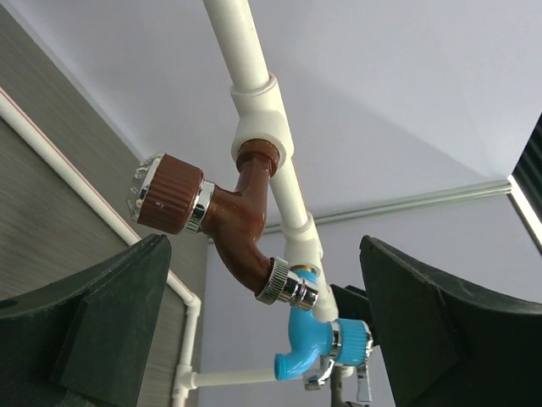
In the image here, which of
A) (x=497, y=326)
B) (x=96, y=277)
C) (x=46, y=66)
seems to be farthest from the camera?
(x=46, y=66)

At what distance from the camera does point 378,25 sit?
56.4 centimetres

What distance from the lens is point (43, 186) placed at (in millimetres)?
490

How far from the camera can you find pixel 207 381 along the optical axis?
0.699 meters

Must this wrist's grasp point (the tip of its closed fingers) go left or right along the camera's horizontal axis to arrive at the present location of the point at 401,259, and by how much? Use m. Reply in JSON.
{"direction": "right", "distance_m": 0.048}

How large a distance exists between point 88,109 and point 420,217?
0.851 metres

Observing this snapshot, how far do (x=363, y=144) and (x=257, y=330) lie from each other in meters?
0.580

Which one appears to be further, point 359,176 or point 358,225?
point 358,225

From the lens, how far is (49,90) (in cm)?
53.5

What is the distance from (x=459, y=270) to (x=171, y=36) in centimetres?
82.7

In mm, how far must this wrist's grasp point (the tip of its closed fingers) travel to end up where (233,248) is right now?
19

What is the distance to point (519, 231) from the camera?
2.681 ft

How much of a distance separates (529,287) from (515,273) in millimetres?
40

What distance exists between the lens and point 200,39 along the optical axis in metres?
0.578

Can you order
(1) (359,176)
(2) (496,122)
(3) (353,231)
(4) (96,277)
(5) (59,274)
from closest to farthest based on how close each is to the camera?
(4) (96,277), (5) (59,274), (2) (496,122), (1) (359,176), (3) (353,231)

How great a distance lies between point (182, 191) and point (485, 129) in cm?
81.7

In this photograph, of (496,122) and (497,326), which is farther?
(496,122)

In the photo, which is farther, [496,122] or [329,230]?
[329,230]

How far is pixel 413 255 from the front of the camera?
35.01 inches

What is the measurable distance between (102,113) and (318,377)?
0.611 meters

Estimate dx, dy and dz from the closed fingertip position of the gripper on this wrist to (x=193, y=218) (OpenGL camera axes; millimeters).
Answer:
(-33, 12, -5)

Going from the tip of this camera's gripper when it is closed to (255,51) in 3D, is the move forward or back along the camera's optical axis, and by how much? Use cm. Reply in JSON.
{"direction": "forward", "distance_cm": 5.3}

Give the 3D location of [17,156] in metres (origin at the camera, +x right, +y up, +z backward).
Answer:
(-0.355, 0.068, -0.458)

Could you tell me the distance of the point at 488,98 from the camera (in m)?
0.685

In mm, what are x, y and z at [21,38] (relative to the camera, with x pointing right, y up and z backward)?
(-381, 254, -502)

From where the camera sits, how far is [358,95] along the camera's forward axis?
67.8 cm

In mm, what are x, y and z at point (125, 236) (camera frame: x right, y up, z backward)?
(-279, -60, -633)
